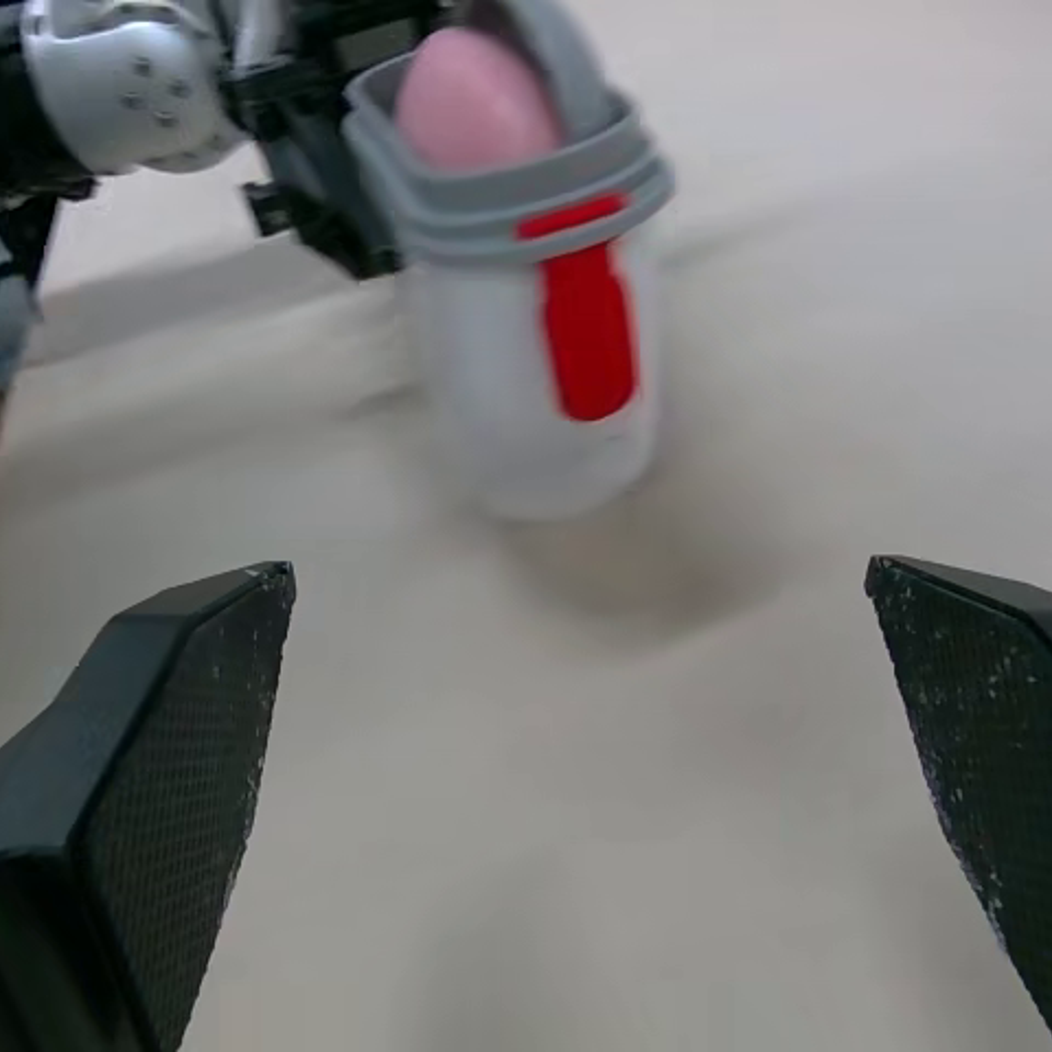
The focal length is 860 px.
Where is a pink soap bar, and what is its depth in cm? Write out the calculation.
Position in the image: (472, 104)
Edges: (400, 127), (538, 75)
Apparent size = sqrt((538 - 400)^2 + (127 - 75)^2) = 147 px
Physical size ≈ 2.7 cm
Depth = focal length * physical size / apparent size = 860 * 2.7 / 147 = 15.8 cm
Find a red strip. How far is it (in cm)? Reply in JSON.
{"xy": [590, 334], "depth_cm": 15.6}
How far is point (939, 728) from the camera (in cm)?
8.8
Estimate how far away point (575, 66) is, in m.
0.147
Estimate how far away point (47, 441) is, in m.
0.308
